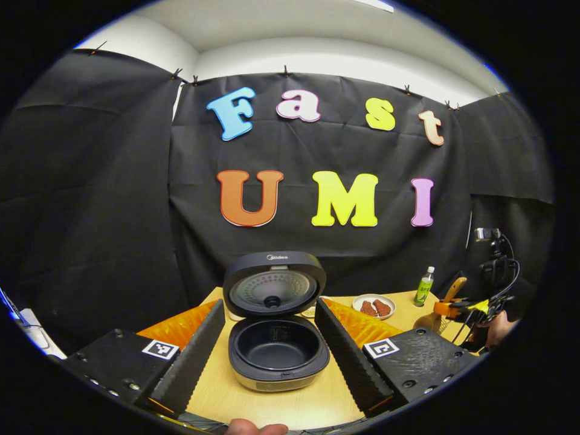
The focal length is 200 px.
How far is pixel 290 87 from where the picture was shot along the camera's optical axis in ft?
2.66

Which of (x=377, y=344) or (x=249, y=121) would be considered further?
(x=249, y=121)

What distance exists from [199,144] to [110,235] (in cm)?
65.7

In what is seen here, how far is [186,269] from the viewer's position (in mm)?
886

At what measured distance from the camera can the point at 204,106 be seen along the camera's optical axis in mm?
813

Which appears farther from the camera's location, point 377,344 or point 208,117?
point 208,117

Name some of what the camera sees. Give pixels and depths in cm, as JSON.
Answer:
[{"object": "plate", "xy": [374, 306], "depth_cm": 66.4}]

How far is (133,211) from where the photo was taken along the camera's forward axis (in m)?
0.61

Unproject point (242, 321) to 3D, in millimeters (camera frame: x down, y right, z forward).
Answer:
(300, -116, 414)

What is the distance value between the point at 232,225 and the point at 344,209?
21.50 inches

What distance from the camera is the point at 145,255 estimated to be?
2.203ft

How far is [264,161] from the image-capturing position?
0.89 m

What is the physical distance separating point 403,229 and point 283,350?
33.09 inches

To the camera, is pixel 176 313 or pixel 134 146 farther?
pixel 176 313

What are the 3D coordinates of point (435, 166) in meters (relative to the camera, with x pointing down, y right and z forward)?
(-0.319, 0.815, 0.806)

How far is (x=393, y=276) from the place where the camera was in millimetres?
899

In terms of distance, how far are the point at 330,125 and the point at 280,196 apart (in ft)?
1.56

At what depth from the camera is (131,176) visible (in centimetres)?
59.0
